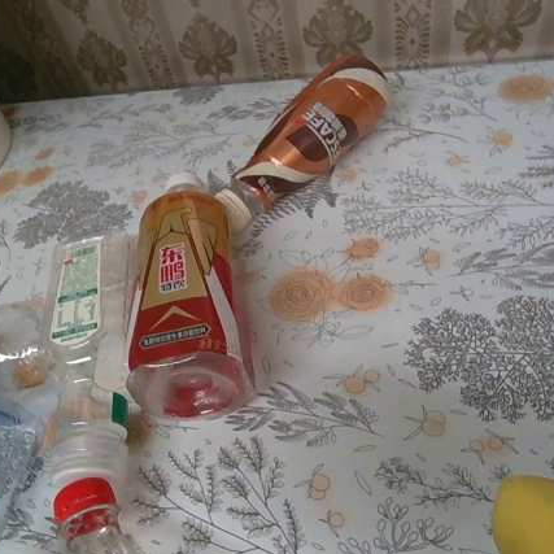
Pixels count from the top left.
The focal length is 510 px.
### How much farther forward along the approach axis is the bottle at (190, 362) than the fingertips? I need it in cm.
Around 15.3 centimeters

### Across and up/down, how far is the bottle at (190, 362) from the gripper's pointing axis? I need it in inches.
0.9 inches left, 2.4 inches down

